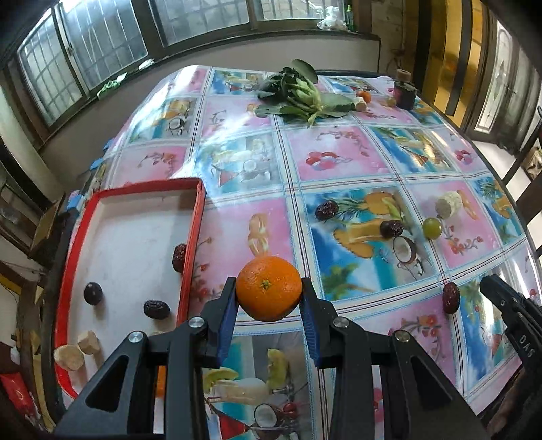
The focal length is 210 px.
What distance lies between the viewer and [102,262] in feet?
0.70

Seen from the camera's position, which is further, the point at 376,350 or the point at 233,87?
the point at 233,87

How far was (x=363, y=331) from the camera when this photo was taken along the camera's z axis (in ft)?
0.23

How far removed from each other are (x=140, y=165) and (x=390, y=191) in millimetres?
381

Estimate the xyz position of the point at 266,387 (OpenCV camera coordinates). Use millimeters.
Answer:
(-2, 133, 139)

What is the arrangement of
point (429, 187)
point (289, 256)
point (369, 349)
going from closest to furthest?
point (369, 349), point (289, 256), point (429, 187)

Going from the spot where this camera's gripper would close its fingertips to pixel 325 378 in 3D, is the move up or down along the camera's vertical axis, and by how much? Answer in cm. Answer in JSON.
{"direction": "down", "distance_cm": 9.0}

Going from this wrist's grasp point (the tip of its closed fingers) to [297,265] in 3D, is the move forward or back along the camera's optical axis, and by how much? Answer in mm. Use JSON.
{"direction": "forward", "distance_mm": 65}

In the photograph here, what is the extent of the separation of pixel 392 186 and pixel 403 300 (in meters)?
0.15

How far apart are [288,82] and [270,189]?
26.5 cm

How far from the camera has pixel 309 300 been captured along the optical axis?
96 millimetres

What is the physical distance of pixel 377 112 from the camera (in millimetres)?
339

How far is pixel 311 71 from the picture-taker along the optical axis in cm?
39.0

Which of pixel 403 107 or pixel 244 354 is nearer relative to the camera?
pixel 244 354

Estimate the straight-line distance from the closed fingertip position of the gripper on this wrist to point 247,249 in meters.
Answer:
0.09

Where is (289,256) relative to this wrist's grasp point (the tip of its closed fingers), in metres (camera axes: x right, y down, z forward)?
(0.020, -0.008, 0.072)

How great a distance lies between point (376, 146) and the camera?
27.6 cm

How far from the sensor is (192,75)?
0.39 metres

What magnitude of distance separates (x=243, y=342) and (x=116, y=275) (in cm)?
17.6

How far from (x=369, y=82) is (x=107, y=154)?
2.231ft

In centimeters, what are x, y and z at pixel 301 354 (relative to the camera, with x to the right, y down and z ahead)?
(2.8, 10.6, 15.1)

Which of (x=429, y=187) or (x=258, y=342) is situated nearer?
(x=258, y=342)

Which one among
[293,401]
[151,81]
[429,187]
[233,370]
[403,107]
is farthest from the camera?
[151,81]

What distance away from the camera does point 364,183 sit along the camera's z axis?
0.24 m

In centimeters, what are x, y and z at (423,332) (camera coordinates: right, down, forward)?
(14.6, 9.8, 13.9)

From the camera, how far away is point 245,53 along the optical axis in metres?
0.87

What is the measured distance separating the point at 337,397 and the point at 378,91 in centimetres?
60.6
